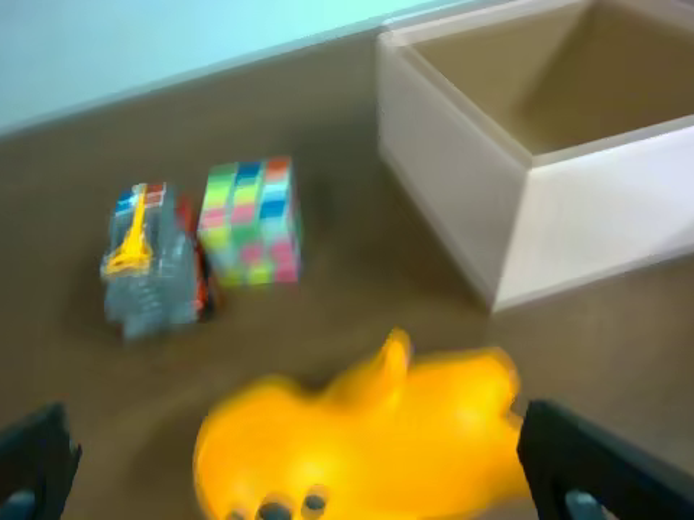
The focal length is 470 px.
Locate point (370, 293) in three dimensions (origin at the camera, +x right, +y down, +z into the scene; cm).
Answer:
(1.5, 2.2, 31.2)

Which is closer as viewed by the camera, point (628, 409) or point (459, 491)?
point (459, 491)

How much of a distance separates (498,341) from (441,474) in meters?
0.109

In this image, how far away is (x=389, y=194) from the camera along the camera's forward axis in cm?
38.2

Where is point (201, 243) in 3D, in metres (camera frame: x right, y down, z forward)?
(-0.095, -0.011, 0.300)

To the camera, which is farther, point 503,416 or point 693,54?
point 693,54

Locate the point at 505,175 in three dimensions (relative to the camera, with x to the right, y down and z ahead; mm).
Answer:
(76, -41, 236)

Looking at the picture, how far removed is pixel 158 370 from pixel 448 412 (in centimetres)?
18.0

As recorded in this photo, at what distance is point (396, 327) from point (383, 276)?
4.3 cm

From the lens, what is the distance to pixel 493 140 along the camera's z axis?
237 millimetres

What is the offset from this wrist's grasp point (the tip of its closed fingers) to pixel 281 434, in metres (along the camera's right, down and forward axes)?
(-0.017, 0.038, 0.098)

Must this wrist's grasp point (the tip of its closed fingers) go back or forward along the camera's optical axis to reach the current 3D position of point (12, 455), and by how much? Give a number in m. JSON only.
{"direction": "back", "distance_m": 0.024}

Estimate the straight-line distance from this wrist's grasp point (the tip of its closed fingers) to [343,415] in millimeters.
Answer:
107

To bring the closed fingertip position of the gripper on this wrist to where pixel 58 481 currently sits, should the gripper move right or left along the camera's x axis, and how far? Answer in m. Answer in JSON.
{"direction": "left", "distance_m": 0.045}

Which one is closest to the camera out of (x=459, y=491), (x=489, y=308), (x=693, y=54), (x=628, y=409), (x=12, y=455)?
(x=12, y=455)

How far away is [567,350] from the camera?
0.901 feet

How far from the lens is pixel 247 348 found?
11.34 inches

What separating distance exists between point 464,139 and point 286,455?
0.187 metres

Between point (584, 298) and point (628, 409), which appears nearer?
point (628, 409)

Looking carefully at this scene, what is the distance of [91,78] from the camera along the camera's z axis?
0.516 m

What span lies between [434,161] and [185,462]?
0.234 meters

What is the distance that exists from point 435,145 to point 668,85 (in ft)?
0.575

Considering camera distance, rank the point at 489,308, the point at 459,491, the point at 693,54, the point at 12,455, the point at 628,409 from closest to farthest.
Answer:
the point at 12,455
the point at 459,491
the point at 628,409
the point at 489,308
the point at 693,54

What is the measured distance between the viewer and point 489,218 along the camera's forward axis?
0.264 metres

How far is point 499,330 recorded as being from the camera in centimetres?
28.7

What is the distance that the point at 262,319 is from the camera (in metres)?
0.303

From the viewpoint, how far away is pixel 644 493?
6.6 centimetres
